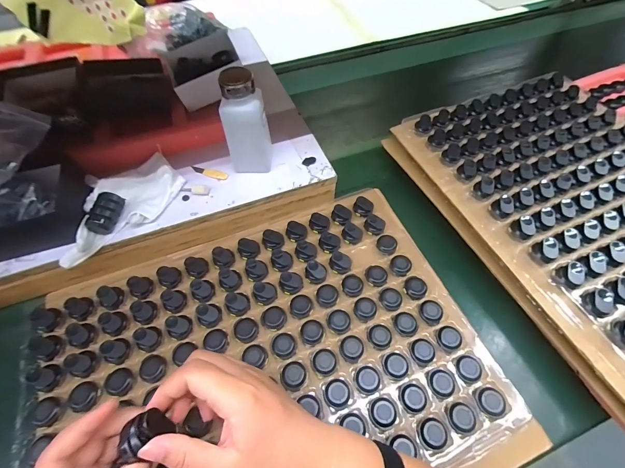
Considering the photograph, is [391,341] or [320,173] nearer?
[391,341]

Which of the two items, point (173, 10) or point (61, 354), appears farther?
point (173, 10)

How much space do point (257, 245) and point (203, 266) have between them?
0.261 feet

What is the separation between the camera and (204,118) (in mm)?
477

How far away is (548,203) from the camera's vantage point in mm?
424

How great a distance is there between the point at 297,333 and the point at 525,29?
1.043 meters

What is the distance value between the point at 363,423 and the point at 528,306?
0.824 feet

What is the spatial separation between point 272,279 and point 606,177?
0.506 metres

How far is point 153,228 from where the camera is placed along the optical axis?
15.74 inches

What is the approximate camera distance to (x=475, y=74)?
0.731 meters

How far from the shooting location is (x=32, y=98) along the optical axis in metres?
0.449

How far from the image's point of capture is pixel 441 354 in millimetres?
364

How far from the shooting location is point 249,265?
16.30 inches

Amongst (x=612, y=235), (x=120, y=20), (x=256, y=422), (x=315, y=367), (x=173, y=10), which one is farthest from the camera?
(x=173, y=10)

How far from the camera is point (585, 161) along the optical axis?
1.530ft

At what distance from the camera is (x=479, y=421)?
1.061 feet

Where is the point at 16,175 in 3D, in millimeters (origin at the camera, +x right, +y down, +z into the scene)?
(-316, -63, 327)

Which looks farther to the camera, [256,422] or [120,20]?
[120,20]

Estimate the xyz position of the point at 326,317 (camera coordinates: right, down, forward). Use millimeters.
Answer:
(18, 106, 390)

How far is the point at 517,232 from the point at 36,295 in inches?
25.35

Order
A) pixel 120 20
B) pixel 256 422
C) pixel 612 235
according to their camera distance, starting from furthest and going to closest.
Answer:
pixel 612 235 > pixel 120 20 > pixel 256 422

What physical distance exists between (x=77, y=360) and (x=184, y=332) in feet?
0.386

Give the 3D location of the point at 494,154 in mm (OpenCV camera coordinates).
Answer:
(281, -123, 474)
